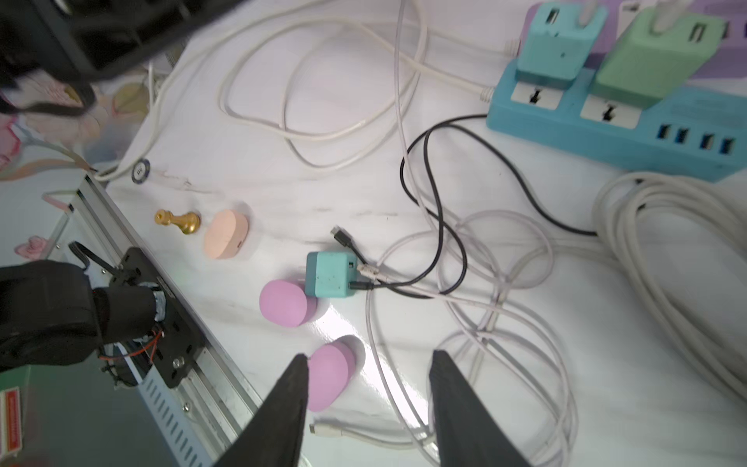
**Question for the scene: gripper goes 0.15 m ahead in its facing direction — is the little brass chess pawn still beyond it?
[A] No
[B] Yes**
B

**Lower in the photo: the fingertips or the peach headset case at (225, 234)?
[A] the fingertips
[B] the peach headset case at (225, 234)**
A

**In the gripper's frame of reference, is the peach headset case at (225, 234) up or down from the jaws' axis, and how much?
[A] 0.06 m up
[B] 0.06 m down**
B

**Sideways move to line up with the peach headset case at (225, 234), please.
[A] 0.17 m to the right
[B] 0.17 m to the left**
B

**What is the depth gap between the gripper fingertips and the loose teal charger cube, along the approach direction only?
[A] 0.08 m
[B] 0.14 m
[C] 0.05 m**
B

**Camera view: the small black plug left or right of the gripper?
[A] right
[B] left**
B

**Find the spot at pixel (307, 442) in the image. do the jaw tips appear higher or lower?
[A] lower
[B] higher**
B

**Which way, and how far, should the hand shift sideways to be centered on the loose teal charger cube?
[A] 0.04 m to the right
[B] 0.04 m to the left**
B

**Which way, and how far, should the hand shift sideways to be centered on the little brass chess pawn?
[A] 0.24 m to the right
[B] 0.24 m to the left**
B

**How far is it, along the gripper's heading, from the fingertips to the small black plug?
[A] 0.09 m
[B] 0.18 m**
B

